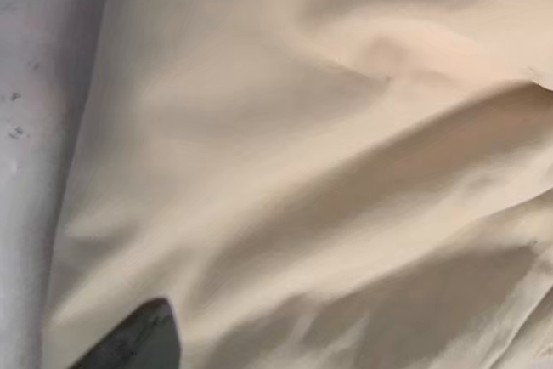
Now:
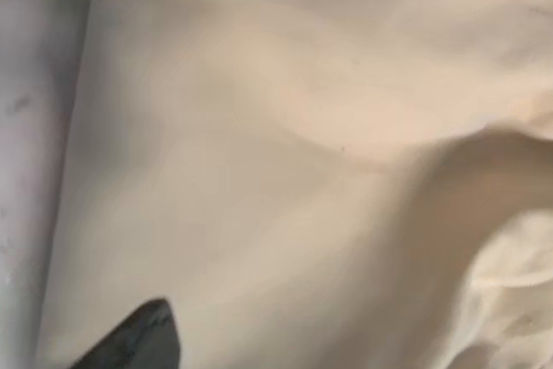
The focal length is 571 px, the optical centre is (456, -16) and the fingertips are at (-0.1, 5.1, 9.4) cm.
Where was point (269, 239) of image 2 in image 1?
[281, 150]
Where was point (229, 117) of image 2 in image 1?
[255, 13]
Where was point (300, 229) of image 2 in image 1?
[311, 144]
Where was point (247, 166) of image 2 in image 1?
[263, 71]
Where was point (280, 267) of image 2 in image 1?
[291, 181]
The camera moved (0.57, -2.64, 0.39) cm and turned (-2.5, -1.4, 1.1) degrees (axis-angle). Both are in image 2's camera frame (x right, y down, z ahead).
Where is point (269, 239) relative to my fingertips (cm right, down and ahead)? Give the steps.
Match in image 1: (281, 150)
Lens distortion: small
With the camera's turn undone = (281, 150) rotated by (2.5, 1.4, -1.1) degrees = (301, 125)
Parallax in y = 125 - 239 = -114 px
Pixels from centre = 125 - (-16) = 141 px
Depth = (focal length * move down - pixels from centre * move ahead) / parallax = (571 * (-2.64) - 141 * 0.39) / (-114) = (-1507.44 - 54.99) / (-114) = -1562.43 / (-114) = 13.7 cm
Right of the camera ≈ -4.5 cm
Down from the camera ≈ 5.7 cm
From the fingertips = (right, down, depth) - fingertips = (-4.5, 5.7, 13.7) - (-0.1, 5.1, 9.4) = (-4.4, 0.6, 4.3) cm
Between the fingers? no
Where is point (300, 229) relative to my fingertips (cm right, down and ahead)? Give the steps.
Match in image 1: (311, 144)
Lens distortion: small
With the camera's turn undone = (311, 144) rotated by (2.5, 1.4, -1.1) degrees = (330, 119)
Parallax in y = 119 - 229 = -110 px
Pixels from centre = 119 - (-16) = 135 px
Depth = (focal length * move down - pixels from centre * move ahead) / parallax = (571 * (-2.64) - 135 * 0.39) / (-110) = (-1507.44 - 52.65) / (-110) = -1560.09 / (-110) = 14.2 cm
Right of the camera ≈ -3.9 cm
Down from the camera ≈ 5.6 cm
From the fingertips = (right, down, depth) - fingertips = (-3.9, 5.6, 14.2) - (-0.1, 5.1, 9.4) = (-3.8, 0.5, 4.8) cm
Between the fingers? no
